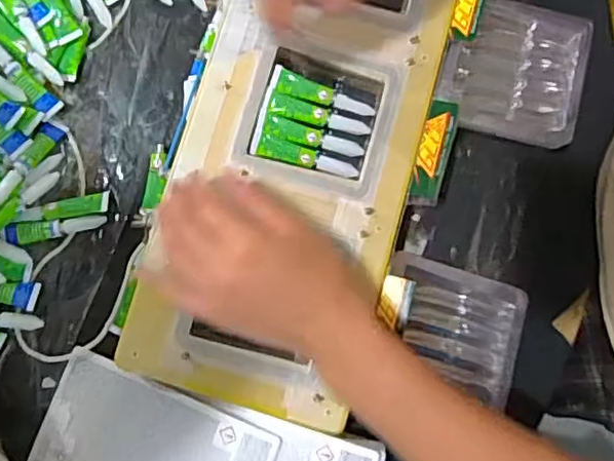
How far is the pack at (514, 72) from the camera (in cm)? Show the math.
Edges: (445, 55), (583, 88)
Physical span ~ 11.1 cm
Span in pixels = sqrt((583 - 445)**2 + (88 - 55)**2) = 142 px
Focal length ~ 610 px
Depth = focal length * physical span / span in pixels = 610 * 11.1 / 142 = 47.7 cm
